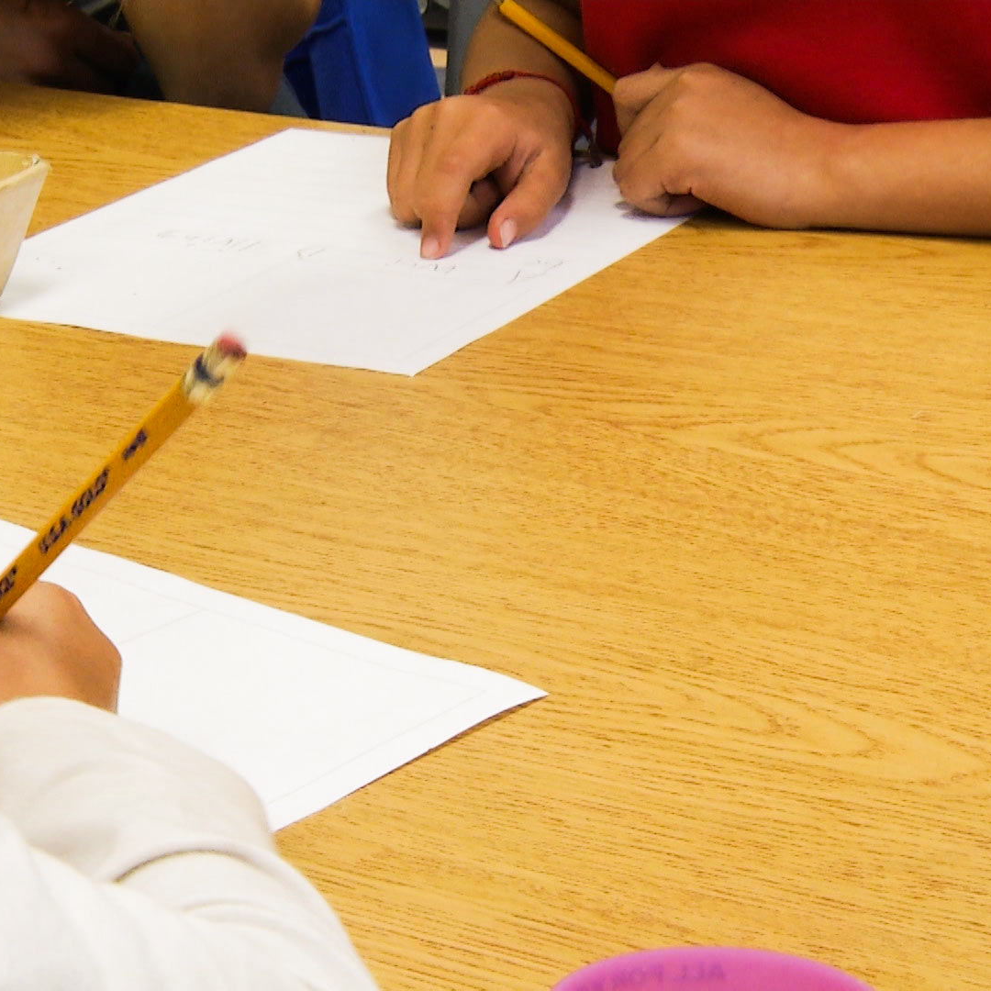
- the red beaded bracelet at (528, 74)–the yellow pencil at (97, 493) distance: 69.7 centimetres
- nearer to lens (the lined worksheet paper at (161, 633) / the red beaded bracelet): the lined worksheet paper
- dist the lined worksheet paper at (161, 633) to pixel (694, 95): 48.9 centimetres
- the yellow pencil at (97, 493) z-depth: 61.2 centimetres
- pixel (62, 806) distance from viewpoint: 57.4 centimetres
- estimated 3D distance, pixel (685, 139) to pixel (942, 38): 15.9 centimetres
